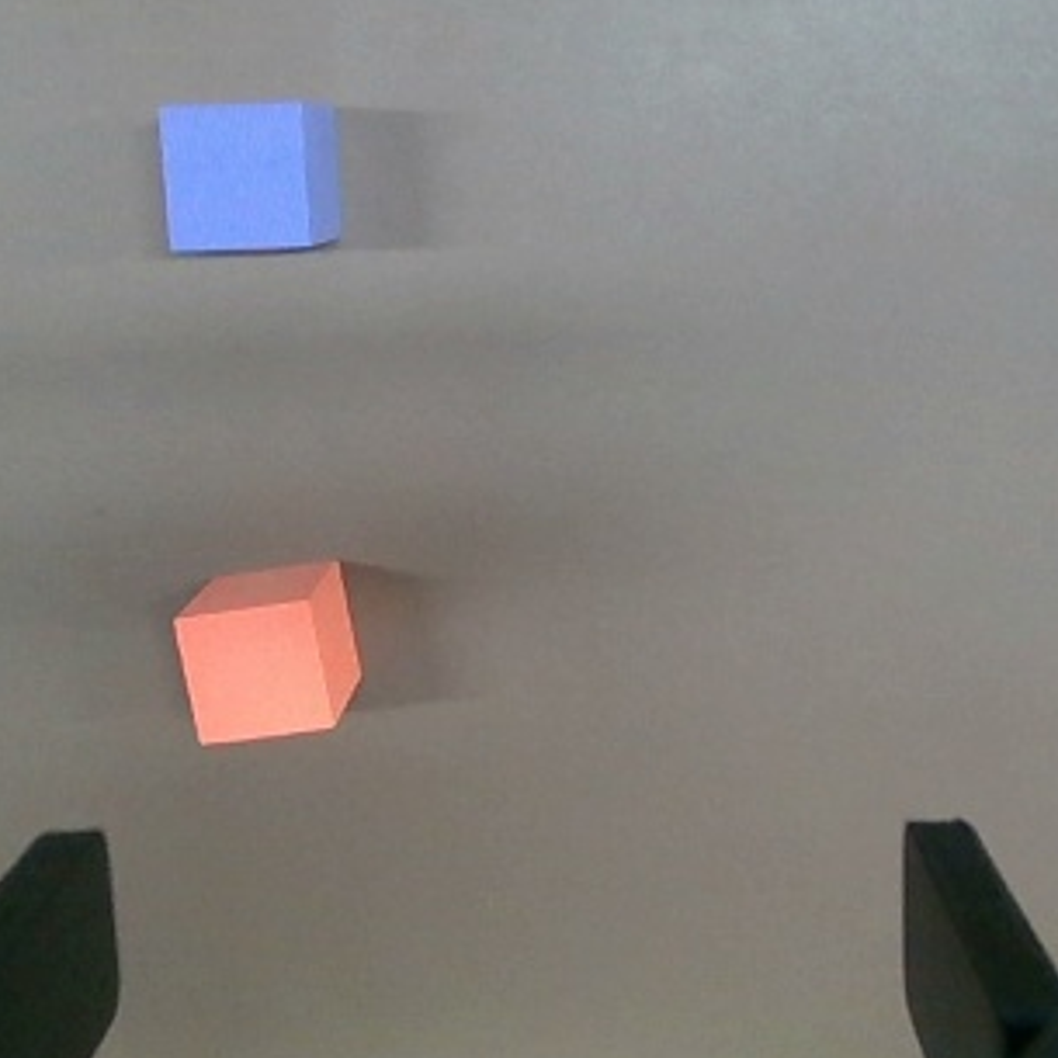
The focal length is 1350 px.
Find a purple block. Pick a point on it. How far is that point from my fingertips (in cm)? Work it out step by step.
Where the fingertips would meet: pixel (510, 848), depth ≈ 16.4 cm
Purple block: pixel (244, 175), depth ≈ 55.4 cm
Forward = object depth - fingertip depth = 55.4 - 16.4 = 39.0 cm
Right of the fingertips ≈ -13.5 cm
Down from the fingertips ≈ -13.6 cm
Total distance = √(forward² + right² + down²) = √(39.0² + (-13.5)² + (-13.6)²) = 43.5 cm
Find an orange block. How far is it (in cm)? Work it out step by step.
Location: (268, 657)
Edge pixels: (182, 668), (360, 640)
Apparent span = √((360 - 182)² + (668 - 640)²) = 180 px
Real span ≈ 8.3 cm
Depth = focal length · real span / apparent span = 1350 · 8.3 / 180 = 62.3 cm
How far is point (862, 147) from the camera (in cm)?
60.5
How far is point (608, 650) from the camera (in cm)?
64.9
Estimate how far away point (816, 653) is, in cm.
64.6
